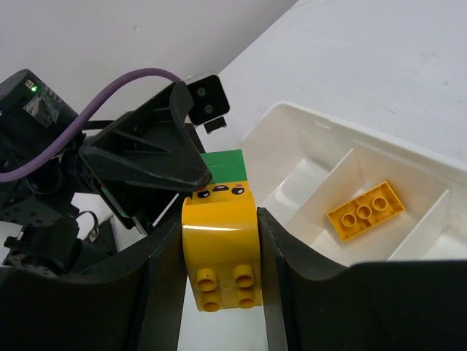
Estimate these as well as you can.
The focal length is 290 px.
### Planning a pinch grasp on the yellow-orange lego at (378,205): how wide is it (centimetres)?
3.1 centimetres

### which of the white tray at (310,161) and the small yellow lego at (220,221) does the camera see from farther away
The white tray

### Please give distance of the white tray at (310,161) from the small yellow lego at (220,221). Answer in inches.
10.6 inches

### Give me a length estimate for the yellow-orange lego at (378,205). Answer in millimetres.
63 millimetres

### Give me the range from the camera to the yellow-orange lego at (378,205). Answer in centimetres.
27.3 centimetres

